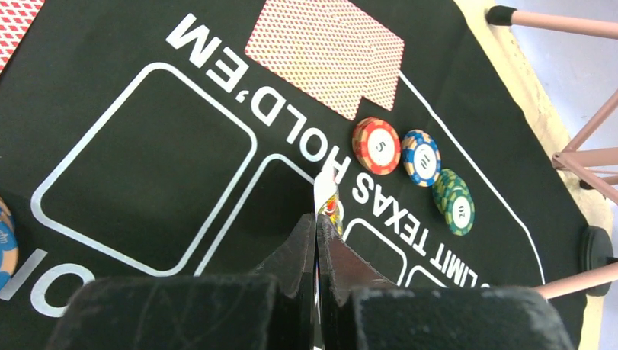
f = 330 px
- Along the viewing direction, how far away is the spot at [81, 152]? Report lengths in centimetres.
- Somewhere near 15 cm.
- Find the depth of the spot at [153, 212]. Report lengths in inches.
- That's 7 in.
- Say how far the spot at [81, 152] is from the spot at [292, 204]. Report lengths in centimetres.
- ~11 cm
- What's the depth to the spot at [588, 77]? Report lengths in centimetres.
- About 43 cm.
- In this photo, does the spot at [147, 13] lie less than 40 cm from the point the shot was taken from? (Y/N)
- Y.
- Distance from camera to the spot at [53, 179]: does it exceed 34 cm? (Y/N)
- N.
